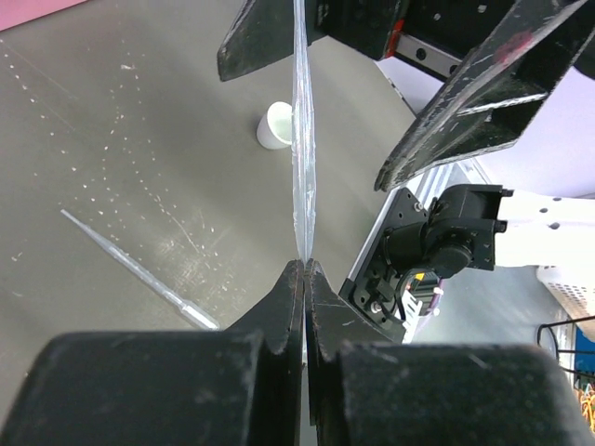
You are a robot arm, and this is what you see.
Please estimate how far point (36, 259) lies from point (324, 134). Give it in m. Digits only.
0.329
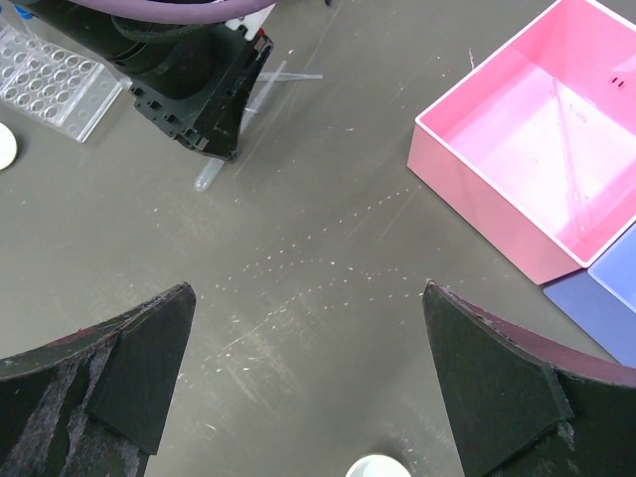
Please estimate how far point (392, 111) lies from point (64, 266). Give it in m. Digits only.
0.340
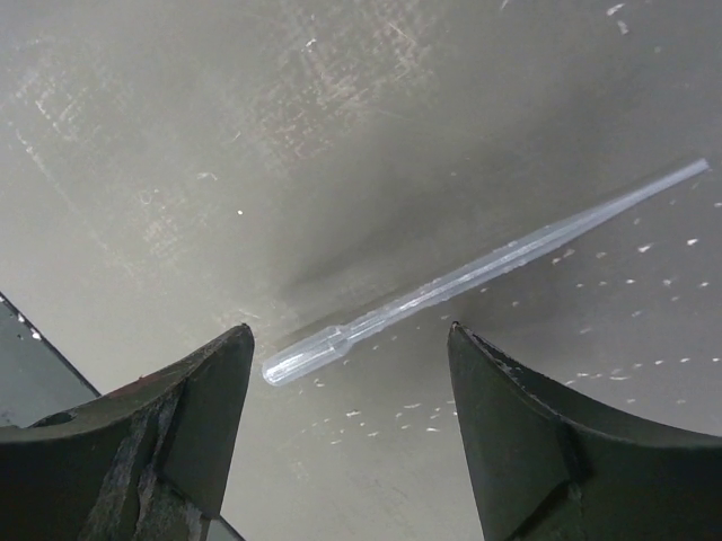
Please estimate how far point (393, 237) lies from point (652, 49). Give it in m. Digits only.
0.083
